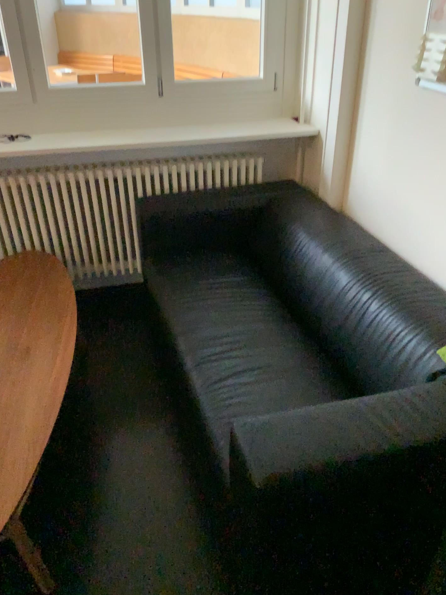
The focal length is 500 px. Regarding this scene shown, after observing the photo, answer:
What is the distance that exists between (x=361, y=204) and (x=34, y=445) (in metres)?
1.59

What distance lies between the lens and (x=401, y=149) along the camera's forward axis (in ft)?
5.99

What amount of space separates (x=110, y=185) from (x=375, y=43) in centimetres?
141

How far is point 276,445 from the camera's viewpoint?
110cm

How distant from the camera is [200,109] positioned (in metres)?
2.66

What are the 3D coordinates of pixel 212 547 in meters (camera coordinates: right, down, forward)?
(-0.03, 0.77, 1.57)

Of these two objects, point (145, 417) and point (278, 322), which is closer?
point (278, 322)

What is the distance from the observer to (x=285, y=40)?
2535mm

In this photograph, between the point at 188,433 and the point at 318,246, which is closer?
the point at 188,433

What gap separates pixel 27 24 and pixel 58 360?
5.22 ft

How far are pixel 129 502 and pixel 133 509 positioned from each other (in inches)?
1.3

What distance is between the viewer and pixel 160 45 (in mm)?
2489

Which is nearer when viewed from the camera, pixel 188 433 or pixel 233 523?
pixel 233 523

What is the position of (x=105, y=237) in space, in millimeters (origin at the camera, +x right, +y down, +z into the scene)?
(-641, -330, 2744)

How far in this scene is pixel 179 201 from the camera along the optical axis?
7.89 ft

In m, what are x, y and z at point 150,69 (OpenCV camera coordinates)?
(-0.37, -1.16, 2.54)

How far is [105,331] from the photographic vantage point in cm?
258

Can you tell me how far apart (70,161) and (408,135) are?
162 centimetres

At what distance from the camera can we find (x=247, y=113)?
2.69 meters

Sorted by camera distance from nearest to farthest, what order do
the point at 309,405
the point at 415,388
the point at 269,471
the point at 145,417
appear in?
the point at 269,471 → the point at 415,388 → the point at 309,405 → the point at 145,417

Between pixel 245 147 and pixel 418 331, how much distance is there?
165cm

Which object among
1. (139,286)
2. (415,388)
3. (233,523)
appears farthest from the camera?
(139,286)

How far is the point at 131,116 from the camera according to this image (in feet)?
8.47
